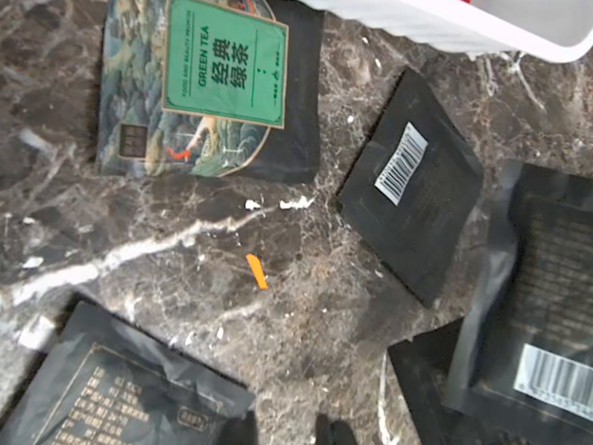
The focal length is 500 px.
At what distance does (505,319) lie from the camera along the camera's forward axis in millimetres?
182

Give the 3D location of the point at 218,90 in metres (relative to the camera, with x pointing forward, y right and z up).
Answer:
(0.168, -0.027, 0.043)

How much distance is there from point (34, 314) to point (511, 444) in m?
0.161

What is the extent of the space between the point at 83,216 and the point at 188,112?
0.044 m

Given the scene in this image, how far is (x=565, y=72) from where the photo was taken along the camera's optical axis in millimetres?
333

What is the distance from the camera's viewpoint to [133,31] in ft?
0.504

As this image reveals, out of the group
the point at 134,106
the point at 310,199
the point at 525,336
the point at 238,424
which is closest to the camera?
the point at 238,424

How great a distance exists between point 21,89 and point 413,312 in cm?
19.9

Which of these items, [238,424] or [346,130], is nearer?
[238,424]

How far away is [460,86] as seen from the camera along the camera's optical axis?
0.265 metres

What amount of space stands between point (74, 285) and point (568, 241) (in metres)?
0.166

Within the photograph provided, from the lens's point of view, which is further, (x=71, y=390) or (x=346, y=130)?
(x=346, y=130)

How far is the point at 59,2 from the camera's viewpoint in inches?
5.62

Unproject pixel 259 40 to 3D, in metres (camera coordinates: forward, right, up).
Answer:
(0.178, -0.014, 0.063)

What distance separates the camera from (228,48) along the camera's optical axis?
0.169 metres

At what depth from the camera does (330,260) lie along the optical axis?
22.1 centimetres

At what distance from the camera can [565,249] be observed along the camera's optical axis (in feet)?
0.584

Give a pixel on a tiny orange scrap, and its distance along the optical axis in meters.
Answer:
(256,270), 0.199 meters
